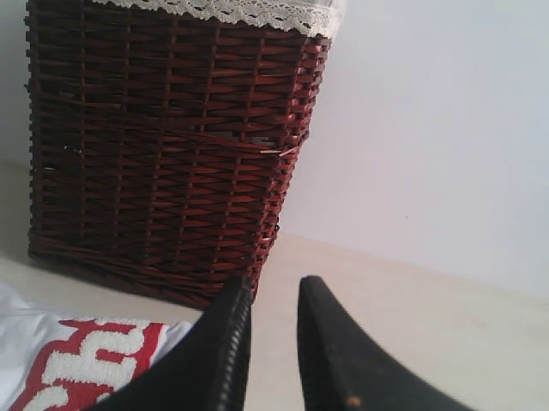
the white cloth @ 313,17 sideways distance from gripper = 3.7 cm to the right.
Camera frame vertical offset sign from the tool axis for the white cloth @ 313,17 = Up.
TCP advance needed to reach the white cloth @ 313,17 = 28.1 cm.
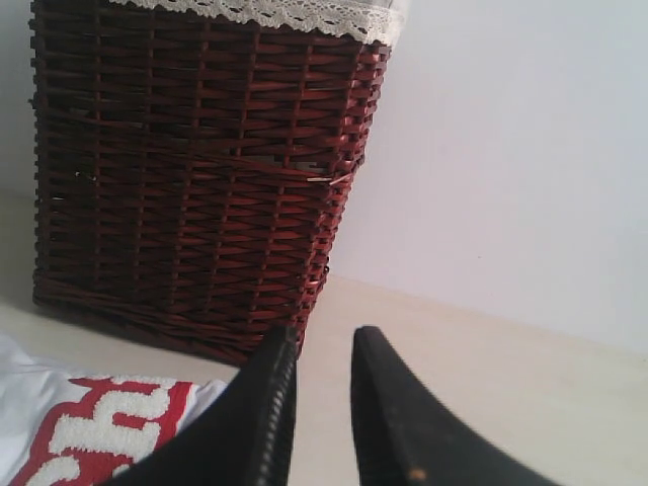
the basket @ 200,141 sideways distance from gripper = 9.6 cm to the left.
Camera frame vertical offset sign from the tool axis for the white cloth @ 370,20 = Up.
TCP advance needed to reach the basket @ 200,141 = 31.0 cm.
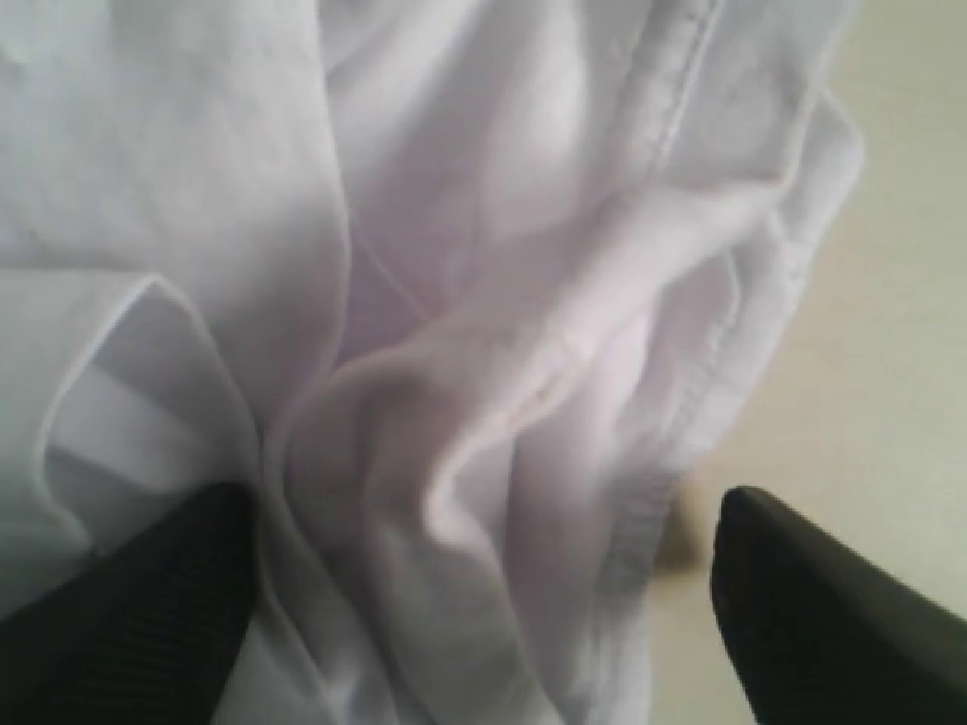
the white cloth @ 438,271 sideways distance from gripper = 0.5 cm to the left.
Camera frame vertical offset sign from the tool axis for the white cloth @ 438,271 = Up.
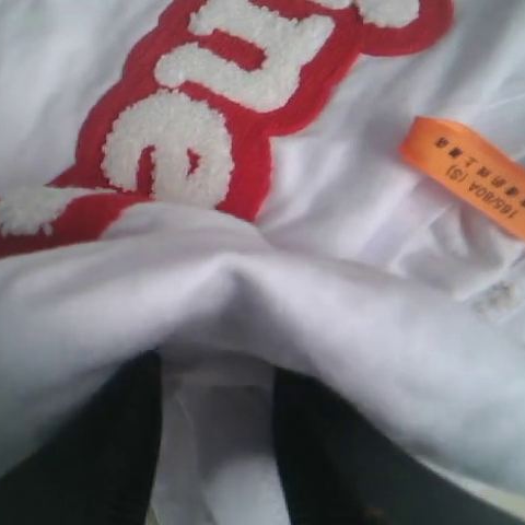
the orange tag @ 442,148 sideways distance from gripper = 6.1 cm to the right.
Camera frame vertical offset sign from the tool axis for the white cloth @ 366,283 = Up.
